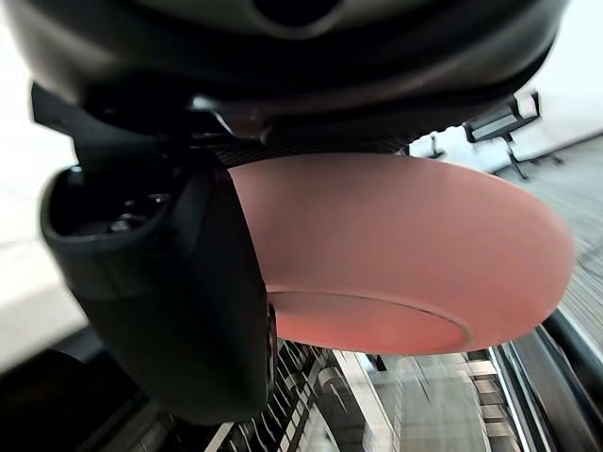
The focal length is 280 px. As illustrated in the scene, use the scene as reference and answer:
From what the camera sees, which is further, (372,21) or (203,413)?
(203,413)

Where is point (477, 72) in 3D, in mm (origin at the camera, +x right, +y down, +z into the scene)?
(30, -27, 49)

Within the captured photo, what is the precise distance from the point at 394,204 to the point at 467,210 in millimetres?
20

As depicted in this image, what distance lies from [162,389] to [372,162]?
7.3 centimetres

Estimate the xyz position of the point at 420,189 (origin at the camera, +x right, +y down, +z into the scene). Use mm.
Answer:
(30, -11, 75)

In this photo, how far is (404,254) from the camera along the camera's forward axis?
0.078 m

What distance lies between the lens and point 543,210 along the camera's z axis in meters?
0.083

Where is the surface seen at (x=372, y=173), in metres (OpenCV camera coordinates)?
(0.017, -0.015, 0.076)

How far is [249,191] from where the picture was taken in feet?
0.258

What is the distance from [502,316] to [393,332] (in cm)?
6.6

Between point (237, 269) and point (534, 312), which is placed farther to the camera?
point (534, 312)

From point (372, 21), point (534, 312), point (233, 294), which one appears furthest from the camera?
point (534, 312)

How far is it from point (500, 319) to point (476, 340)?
0.017 metres

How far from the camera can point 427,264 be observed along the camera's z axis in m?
0.079

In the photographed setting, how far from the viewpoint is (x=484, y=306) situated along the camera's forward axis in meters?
0.088

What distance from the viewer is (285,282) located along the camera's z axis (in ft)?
0.266

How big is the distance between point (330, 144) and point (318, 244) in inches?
1.05

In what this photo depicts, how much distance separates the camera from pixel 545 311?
3.68 inches

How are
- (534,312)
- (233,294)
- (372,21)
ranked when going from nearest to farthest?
(372,21)
(233,294)
(534,312)

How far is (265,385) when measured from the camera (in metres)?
0.077

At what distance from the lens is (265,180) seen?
0.077m

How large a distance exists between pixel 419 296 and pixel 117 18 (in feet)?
0.282

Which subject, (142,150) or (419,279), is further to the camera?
(419,279)
